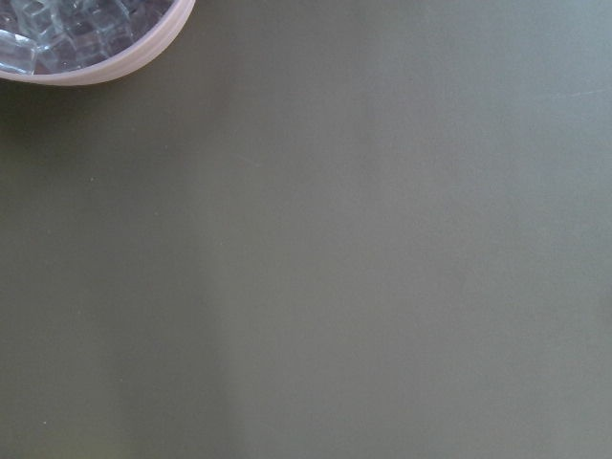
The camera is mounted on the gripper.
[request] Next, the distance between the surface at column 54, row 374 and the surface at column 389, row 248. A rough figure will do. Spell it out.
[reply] twelve inches
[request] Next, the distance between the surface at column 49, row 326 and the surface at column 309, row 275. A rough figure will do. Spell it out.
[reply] eight inches
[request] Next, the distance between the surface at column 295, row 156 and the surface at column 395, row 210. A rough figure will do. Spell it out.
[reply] four inches
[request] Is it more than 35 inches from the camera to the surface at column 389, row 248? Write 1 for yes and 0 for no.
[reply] 0
